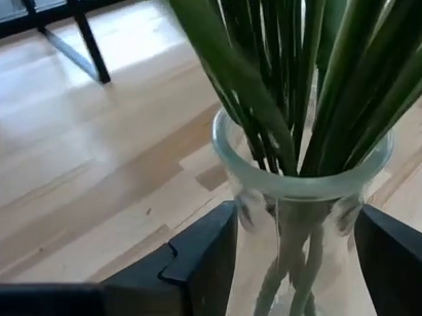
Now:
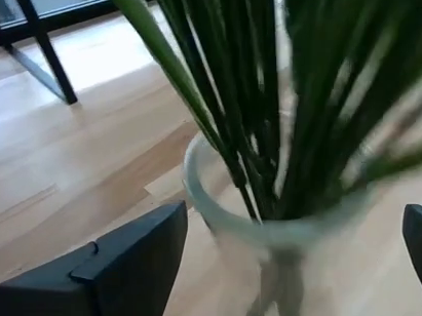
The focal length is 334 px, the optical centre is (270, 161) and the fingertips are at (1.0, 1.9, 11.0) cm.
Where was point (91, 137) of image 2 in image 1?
[126, 115]
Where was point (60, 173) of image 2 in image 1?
[98, 148]
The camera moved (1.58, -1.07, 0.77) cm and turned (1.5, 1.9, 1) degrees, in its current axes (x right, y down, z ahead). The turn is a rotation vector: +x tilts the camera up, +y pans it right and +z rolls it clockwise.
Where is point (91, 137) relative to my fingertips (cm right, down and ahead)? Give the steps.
Match in image 1: (126, 115)
Lens distortion: small
Without the rotation = (126, 115) rotated by (-1.5, -1.9, -1) degrees = (112, 126)
Shift in x = 112 - 91 = 21 px
Pixels from centre = 112 - 270 = -158 px
Depth = (focal length * move right - pixels from centre * move ahead) / shift = (334 * 1.58 - (-158) * 0.77) / 21 = (527.72 - (-121.66)) / 21 = 649.38 / 21 = 30.9 cm
Right of the camera = (x - centre x) * depth / focal length = (91 - 270) * 30.9 / 334 = -16.6 cm
Down from the camera = (y - centre y) * depth / focal length = (137 - 161) * 30.9 / 334 = -2.2 cm
Offset = (right, down, depth) - fingertips = (-16.6, -2.2, 30.9) - (1.0, 1.9, 11.0) = (-17.6, -4.1, 19.9) cm
Between the fingers? no
